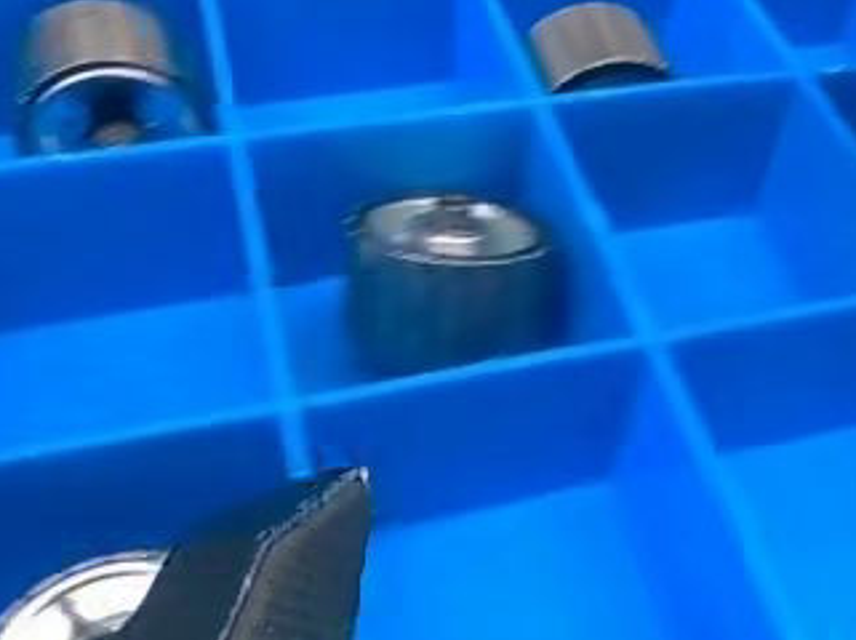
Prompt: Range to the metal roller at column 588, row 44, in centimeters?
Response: Depth: 21.2 cm.

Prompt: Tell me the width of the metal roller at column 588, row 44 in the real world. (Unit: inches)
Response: About 1.0 in across.

